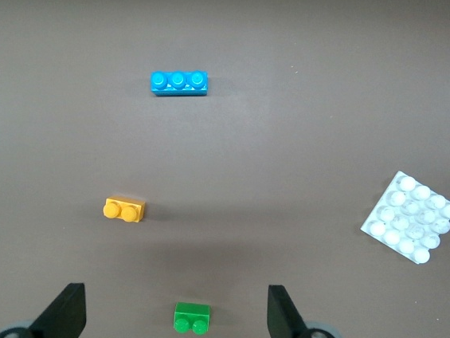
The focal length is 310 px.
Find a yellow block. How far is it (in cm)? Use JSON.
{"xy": [127, 209], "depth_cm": 52.4}
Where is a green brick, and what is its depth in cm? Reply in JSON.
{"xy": [190, 315], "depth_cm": 54.9}
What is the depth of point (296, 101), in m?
0.551
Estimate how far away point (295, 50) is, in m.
0.543
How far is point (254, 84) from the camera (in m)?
0.550
